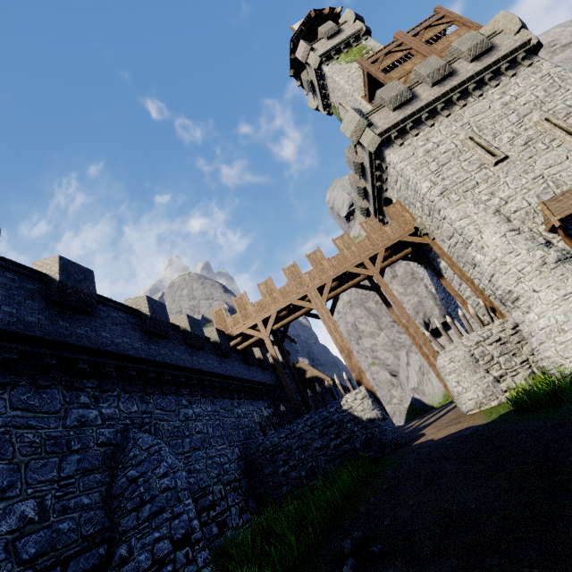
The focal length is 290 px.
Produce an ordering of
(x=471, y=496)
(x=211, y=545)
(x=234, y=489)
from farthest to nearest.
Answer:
(x=234, y=489)
(x=211, y=545)
(x=471, y=496)

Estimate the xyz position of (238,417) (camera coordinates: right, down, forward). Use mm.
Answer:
(-2855, 7872, 17078)

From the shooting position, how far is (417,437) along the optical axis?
13.4 m

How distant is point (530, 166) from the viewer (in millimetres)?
13906

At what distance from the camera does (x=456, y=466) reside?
25.7ft

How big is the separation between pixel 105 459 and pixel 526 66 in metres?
26.8

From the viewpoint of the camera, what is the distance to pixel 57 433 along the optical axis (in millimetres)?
7785

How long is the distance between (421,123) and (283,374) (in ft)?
55.8

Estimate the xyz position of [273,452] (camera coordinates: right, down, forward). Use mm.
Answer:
(-631, 8719, 14961)

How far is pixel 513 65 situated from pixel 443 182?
344 inches

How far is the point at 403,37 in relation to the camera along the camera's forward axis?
2041cm

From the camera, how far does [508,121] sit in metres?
15.2

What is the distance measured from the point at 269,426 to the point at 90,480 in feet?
46.0

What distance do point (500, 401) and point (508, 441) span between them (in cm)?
629

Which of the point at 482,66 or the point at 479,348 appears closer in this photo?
the point at 479,348

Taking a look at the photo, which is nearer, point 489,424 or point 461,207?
point 489,424

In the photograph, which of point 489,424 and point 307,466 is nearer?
point 489,424

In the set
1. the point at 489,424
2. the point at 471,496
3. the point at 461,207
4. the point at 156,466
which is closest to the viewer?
the point at 471,496

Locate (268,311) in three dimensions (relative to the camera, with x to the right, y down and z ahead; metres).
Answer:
(-1.16, 1.70, 19.08)

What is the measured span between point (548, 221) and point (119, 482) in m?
18.8

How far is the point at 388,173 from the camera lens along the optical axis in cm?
1823

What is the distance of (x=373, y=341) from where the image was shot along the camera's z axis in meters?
55.5

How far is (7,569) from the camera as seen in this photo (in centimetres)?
566
